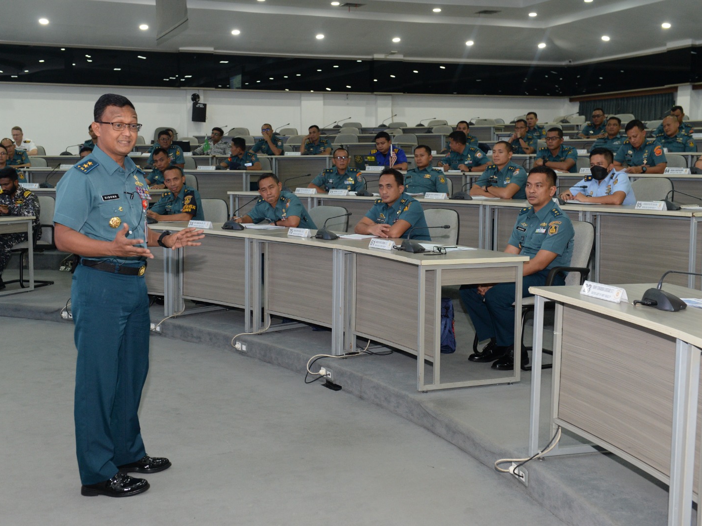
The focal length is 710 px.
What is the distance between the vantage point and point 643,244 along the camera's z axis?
4.43m

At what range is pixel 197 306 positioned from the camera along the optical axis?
5259mm

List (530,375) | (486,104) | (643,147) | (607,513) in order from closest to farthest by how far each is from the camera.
(607,513) < (530,375) < (643,147) < (486,104)

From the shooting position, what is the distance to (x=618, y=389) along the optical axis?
2.11 m

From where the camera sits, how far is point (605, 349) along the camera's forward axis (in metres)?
2.17

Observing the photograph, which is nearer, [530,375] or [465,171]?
[530,375]

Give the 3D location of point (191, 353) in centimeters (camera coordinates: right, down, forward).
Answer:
(-99, 56, 439)

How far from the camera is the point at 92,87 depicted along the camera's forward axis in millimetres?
14258

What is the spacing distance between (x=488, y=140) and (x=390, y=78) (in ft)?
14.1

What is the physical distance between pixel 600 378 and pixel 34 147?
11538 mm

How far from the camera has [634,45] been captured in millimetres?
14107

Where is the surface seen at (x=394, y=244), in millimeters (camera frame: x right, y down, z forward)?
(214, -92, 3522)

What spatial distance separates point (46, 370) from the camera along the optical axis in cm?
402

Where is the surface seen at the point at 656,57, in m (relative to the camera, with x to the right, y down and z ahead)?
(6.20, -4.17, 14.35)

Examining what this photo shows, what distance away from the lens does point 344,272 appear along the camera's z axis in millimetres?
3764

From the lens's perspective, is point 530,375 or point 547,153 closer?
point 530,375

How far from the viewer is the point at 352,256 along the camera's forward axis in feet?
12.4

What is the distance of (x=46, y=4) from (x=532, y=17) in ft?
26.5

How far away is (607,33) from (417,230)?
10.9 m

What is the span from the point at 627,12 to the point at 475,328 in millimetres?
10050

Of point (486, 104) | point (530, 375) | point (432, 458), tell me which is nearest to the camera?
point (432, 458)

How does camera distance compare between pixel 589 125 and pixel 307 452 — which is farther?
pixel 589 125

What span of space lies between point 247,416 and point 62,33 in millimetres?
11692
